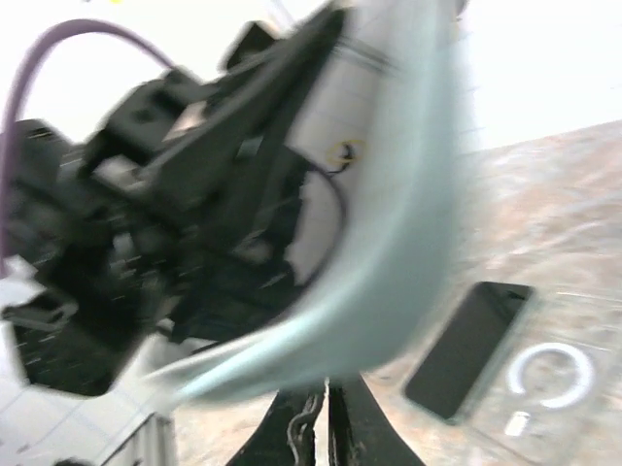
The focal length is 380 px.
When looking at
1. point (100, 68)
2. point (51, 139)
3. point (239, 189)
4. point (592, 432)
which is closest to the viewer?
point (239, 189)

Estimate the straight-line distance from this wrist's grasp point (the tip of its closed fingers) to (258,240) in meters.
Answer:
0.067

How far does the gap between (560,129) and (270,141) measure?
592mm

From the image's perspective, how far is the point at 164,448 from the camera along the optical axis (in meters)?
0.593

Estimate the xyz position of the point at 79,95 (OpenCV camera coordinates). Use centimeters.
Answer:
(-41.6, -24.4, 66.4)

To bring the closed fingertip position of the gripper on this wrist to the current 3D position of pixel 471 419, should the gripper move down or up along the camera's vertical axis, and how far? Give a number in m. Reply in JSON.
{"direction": "down", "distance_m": 0.112}

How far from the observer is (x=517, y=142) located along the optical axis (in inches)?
24.43

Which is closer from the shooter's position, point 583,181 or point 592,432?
point 592,432

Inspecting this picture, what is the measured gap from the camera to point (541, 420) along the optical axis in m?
0.261

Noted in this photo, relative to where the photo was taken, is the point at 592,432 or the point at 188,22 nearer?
the point at 592,432

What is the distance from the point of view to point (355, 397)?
72mm

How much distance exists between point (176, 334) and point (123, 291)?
3.6 cm

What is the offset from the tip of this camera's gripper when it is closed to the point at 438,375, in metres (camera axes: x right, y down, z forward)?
(0.110, 0.093, 0.247)

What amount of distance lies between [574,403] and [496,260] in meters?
0.191

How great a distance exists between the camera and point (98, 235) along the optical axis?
19.9cm

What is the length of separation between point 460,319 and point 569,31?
0.388m

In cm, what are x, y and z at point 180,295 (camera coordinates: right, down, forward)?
(-6.4, 3.0, 18.1)

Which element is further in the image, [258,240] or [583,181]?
[583,181]

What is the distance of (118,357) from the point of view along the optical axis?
212 millimetres

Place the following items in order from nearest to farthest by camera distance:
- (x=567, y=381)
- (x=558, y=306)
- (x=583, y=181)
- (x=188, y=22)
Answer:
(x=567, y=381), (x=558, y=306), (x=583, y=181), (x=188, y=22)

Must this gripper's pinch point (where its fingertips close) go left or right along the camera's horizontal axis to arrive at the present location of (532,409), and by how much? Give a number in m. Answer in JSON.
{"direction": "right", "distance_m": 0.155}

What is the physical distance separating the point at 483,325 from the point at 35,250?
347 mm

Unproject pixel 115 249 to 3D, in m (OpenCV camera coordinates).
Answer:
(-0.100, 0.008, 0.189)

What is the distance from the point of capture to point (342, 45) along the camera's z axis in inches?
4.51

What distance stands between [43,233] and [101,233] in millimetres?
27

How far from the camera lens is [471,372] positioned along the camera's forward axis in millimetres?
319

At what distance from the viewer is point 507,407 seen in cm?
28.5
